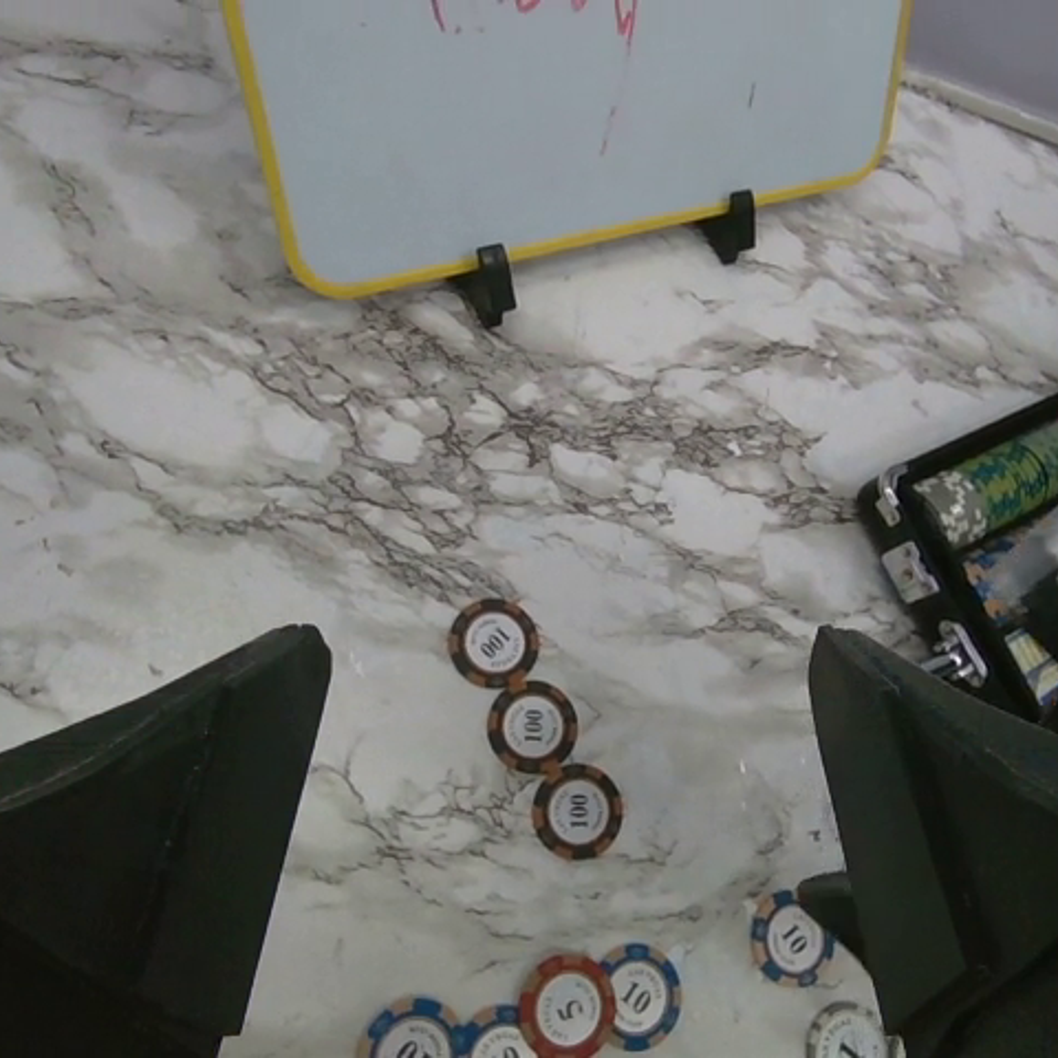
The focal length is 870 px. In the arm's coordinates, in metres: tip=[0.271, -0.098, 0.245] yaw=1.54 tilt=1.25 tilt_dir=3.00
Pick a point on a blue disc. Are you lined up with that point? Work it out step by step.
Blue disc: pixel (644, 979)
Spot straight below the gripper: (410, 772)
Offset right in the image ≈ 0.102 m
Offset up in the image ≈ -0.081 m
Image right, in the arm's axes = (cos(yaw), sin(yaw)) = (cos(1.54), sin(1.54)) = (0.031, 1.000)
Image up, in the arm's axes = (-sin(yaw), cos(yaw)) = (-1.000, 0.031)
Move = offset right × image right + offset up × image up = 0.102 × (0.031, 1.000) + (-0.081) × (-1.000, 0.031) = (0.084, 0.099) m
Target = tip + move = (0.271, -0.098) + (0.084, 0.099) = (0.355, 0.001) m
Distance to move = √(0.084² + 0.099²) = 0.130 m
Lined up (within 0.02 m)? 0.130 ≥ 0.02, so no
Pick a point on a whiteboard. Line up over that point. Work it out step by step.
Whiteboard: pixel (433, 131)
Spot straight below the gripper: (410, 772)
Offset right in the image ≈ -0.019 m (measured parallel to the ground, though from here the point appears right of the landing spot)
Offset up in the image ≈ 0.260 m
Image right, in the arm's axes = (cos(yaw), sin(yaw)) = (cos(1.54), sin(1.54)) = (0.031, 1.000)
Image up, in the arm's axes = (-sin(yaw), cos(yaw)) = (-1.000, 0.031)
Move = offset right × image right + offset up × image up = -0.019 × (0.031, 1.000) + 0.260 × (-1.000, 0.031) = (-0.261, -0.011) m
Target = tip + move = (0.271, -0.098) + (-0.261, -0.011) = (0.010, -0.109) m
Distance to move = √((-0.261)² + (-0.011)²) = 0.261 m
Lined up to begin with (within 0.02 m)? 0.261 ≥ 0.02, so no
